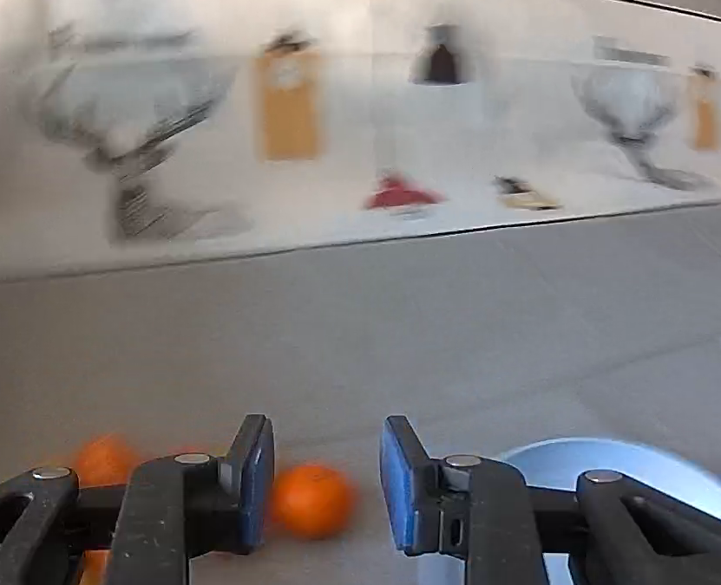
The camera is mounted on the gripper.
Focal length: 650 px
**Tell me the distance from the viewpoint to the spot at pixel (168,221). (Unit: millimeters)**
Roughly 548 millimeters.

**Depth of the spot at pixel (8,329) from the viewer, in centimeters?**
About 40.4 centimeters.

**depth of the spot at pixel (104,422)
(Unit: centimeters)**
Around 35.6 centimeters.

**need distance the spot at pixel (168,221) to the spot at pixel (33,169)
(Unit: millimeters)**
Just about 139 millimeters.

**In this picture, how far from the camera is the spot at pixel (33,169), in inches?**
Roughly 20.8 inches.

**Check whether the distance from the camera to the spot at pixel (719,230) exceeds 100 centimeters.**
No.

